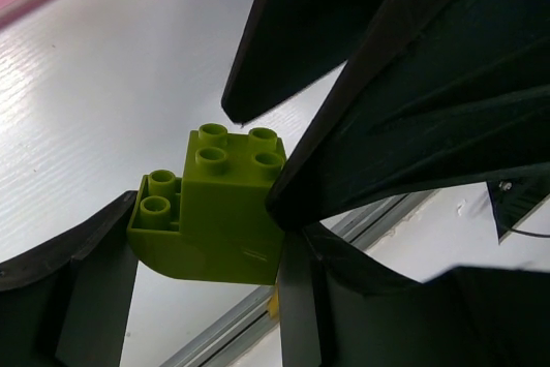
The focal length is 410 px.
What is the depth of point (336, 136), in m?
0.086
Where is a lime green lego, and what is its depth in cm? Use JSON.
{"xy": [202, 225], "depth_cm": 11.9}
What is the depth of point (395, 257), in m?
0.414
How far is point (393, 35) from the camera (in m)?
0.073
